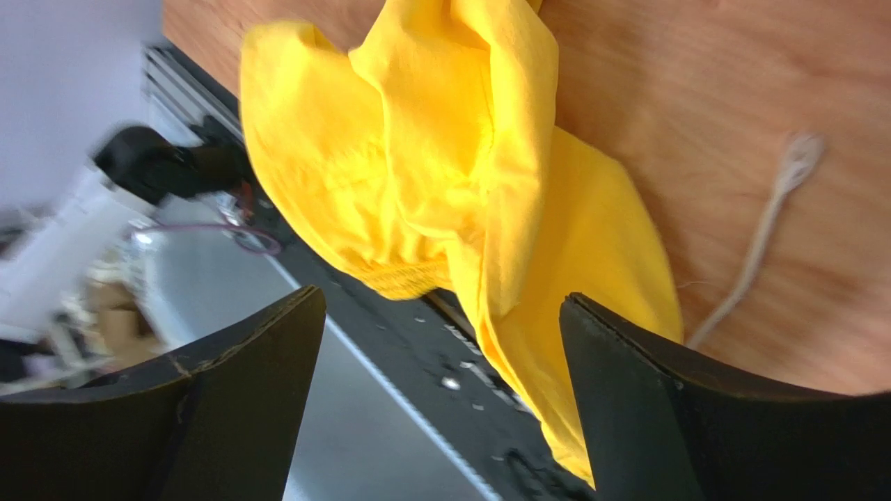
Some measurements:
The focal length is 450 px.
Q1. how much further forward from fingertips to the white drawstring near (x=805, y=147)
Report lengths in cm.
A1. around 10.4cm

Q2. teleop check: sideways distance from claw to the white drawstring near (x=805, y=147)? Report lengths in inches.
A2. right by 7.4in

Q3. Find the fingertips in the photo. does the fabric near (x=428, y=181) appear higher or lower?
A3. higher

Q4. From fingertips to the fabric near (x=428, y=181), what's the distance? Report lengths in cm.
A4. around 11.0cm

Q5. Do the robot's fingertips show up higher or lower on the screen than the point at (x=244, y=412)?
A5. higher

